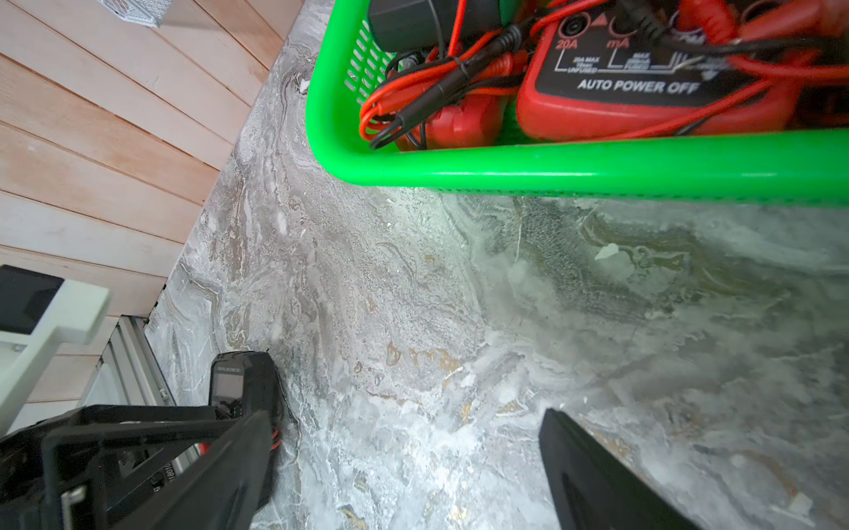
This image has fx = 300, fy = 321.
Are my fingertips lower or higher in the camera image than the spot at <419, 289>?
lower

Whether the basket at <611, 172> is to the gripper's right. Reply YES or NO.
YES

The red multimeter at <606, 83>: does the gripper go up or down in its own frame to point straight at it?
up

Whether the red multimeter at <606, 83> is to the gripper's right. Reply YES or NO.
YES

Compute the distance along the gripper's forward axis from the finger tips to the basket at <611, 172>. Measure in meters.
0.038 meters

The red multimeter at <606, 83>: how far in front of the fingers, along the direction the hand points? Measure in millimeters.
67 millimeters

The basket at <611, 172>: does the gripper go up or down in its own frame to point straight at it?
up

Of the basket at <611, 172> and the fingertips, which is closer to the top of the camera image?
the basket at <611, 172>

